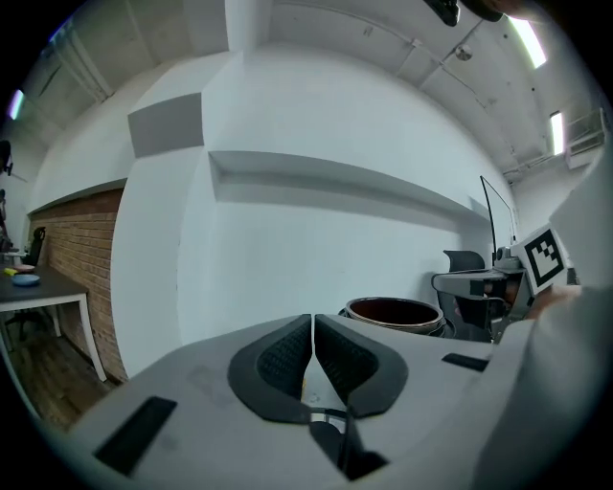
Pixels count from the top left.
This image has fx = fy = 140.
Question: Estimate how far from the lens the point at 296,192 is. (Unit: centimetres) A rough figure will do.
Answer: Its depth is about 63 centimetres.

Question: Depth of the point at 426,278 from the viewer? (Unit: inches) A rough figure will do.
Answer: I'd say 28 inches.

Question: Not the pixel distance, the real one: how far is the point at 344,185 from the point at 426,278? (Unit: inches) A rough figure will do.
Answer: Just about 29 inches.

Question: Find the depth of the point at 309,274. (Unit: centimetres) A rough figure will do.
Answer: Maybe 61 centimetres.

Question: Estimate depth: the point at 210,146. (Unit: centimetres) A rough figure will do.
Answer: 42 centimetres from the camera.

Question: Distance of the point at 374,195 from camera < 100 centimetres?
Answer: Yes

